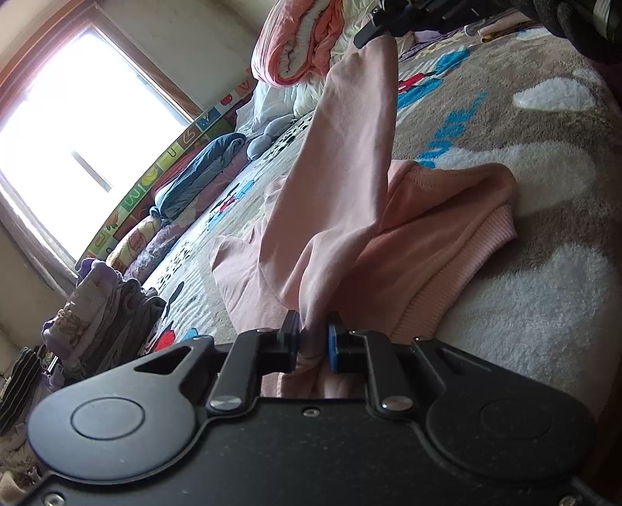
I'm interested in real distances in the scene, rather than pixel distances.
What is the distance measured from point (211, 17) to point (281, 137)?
57.18 inches

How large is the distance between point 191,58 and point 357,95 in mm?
2032

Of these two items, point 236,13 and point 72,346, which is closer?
point 72,346

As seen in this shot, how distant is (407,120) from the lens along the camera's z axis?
303mm

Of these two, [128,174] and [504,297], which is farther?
[128,174]

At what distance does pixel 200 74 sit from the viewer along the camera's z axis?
1.61 meters

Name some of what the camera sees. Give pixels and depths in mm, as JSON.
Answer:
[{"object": "brown cartoon-mouse blanket", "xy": [544, 117], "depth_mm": 147}]

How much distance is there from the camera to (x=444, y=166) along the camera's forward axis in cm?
19.4

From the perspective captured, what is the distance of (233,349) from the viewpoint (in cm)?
8.5

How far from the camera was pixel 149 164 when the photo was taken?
1.65 metres

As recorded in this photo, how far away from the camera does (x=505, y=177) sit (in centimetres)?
13.7

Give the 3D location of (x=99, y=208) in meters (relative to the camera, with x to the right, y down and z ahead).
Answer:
(-1.428, -0.278, 1.542)

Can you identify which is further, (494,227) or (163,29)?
(163,29)

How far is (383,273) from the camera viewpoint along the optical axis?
0.524ft

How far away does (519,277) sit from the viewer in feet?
0.34

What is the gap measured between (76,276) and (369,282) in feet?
6.53

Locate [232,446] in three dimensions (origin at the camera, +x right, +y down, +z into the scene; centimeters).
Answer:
(-1.6, 3.9, 4.6)

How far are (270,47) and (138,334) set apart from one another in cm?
101.1
